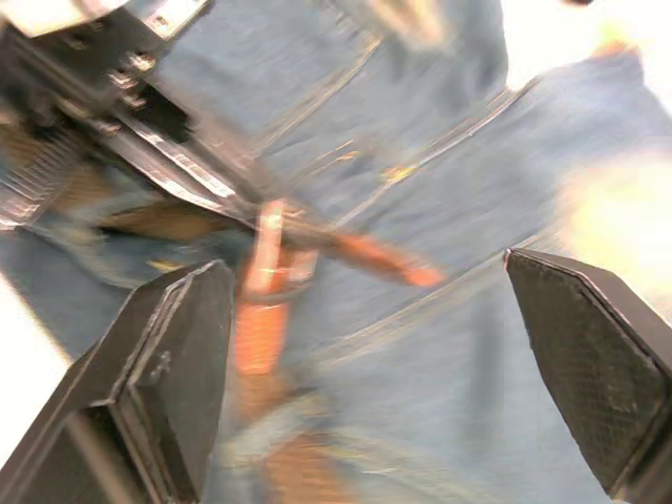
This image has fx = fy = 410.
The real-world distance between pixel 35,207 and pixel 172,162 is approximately 5.2 centimeters.
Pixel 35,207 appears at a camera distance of 14.5 centimeters.
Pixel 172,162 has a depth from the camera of 14.7 centimeters.
